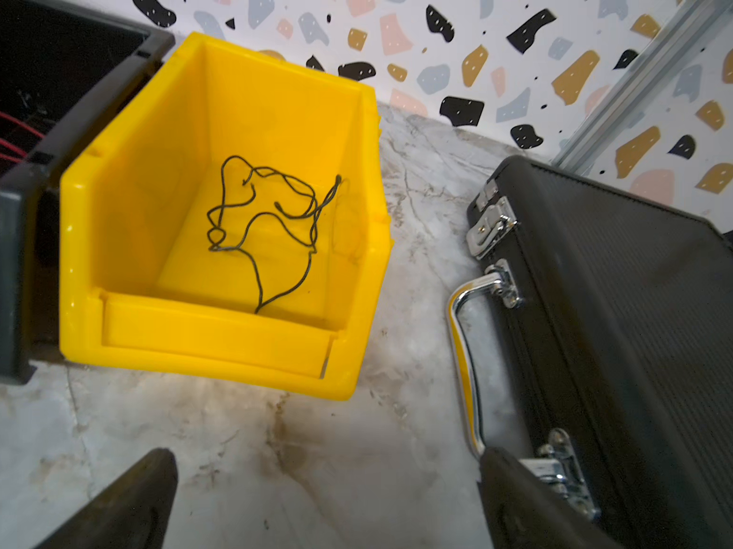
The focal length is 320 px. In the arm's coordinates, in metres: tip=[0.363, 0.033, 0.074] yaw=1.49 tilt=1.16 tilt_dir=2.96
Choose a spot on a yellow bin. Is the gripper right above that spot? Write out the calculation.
Yellow bin: at (215, 339)
Spot straight below the gripper: (299, 495)
Error right in the image ≈ -0.044 m
Error up in the image ≈ 0.044 m
Image right, in the arm's axes = (cos(yaw), sin(yaw)) = (cos(1.49), sin(1.49)) = (0.081, 0.997)
Image up, in the arm's axes = (-sin(yaw), cos(yaw)) = (-0.997, 0.081)
Move = error right × image right + error up × image up = -0.044 × (0.081, 0.997) + 0.044 × (-0.997, 0.081) = (-0.047, -0.040) m
Goal = tip + move = (0.363, 0.033) + (-0.047, -0.040) = (0.316, -0.007) m
Length of the move = √((-0.047)² + (-0.040)²) = 0.062 m
Lined up (within 0.02 m)? 0.062 ≥ 0.02, so no
